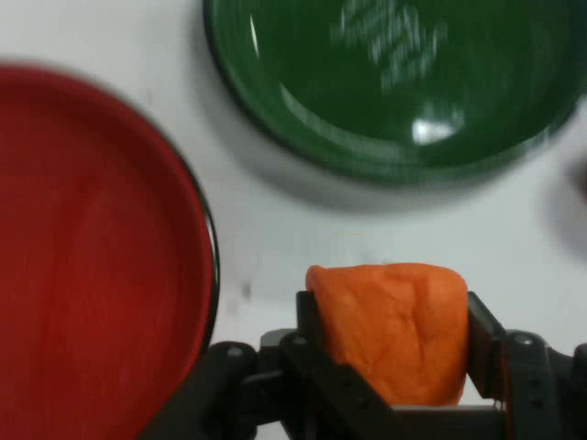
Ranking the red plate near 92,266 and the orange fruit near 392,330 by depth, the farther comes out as the red plate.
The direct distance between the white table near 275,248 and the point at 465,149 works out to 12.1 cm.
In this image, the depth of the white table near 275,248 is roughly 31.6 cm.
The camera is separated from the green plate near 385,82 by 33.7 cm.
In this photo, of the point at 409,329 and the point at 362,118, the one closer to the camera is the point at 409,329.
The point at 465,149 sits 31.5 cm from the camera.
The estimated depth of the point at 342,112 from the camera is 33.0 cm.
